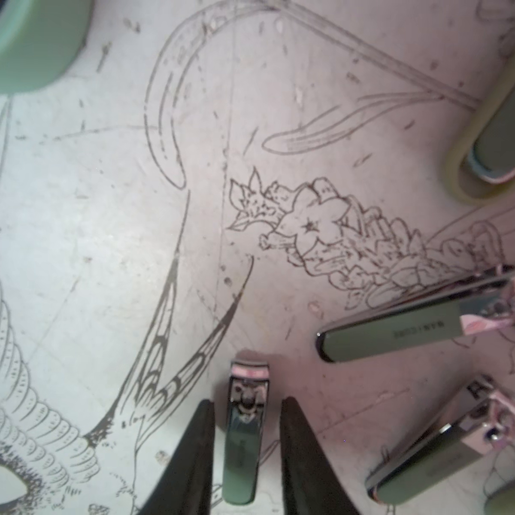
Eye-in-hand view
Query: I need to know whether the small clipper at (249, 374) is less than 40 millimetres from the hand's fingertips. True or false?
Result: True
